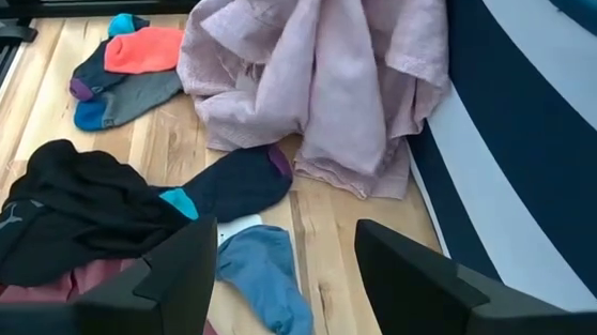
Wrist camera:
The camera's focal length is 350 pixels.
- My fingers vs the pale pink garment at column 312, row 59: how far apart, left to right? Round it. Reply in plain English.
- For the pale pink garment at column 312, row 59: 0.04 m to the right.
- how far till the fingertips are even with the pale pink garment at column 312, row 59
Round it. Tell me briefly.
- 0.23 m forward.
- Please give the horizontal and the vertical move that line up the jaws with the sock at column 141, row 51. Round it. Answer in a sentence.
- Move the gripper 0.16 m to the left and 0.05 m up.
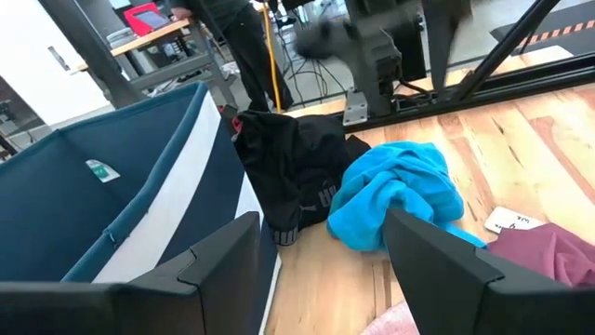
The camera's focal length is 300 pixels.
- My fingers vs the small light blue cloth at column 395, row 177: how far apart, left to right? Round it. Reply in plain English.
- For the small light blue cloth: 0.10 m to the right.
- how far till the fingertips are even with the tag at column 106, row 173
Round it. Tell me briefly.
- 0.26 m forward.
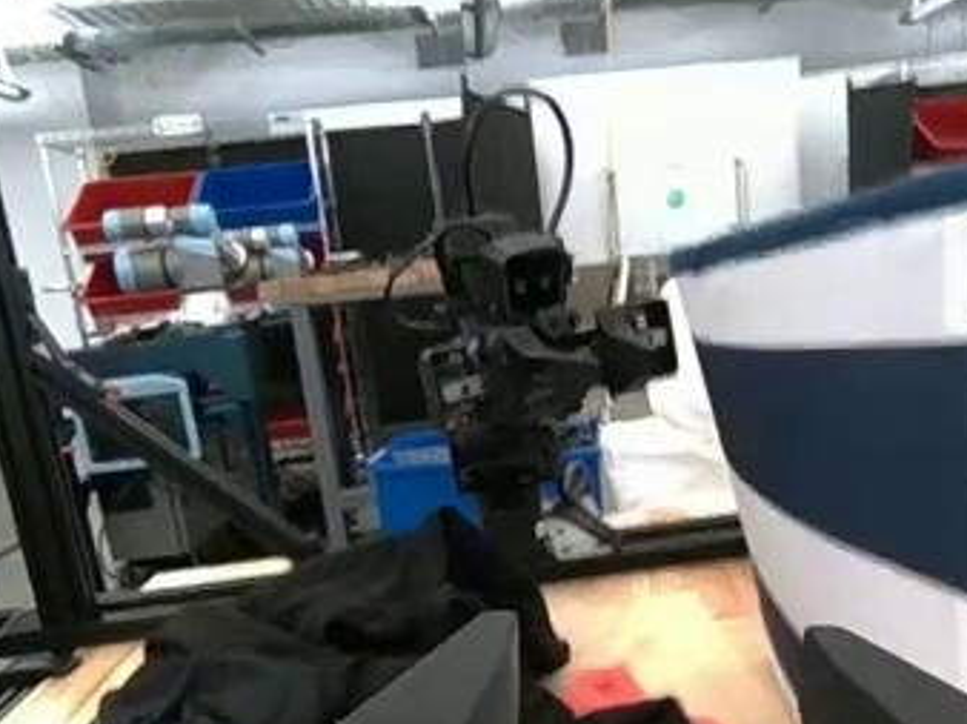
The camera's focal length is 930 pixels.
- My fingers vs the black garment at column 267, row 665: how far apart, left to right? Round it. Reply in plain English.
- For the black garment at column 267, row 665: 0.16 m to the left.
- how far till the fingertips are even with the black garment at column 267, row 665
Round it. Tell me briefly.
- 0.29 m forward.
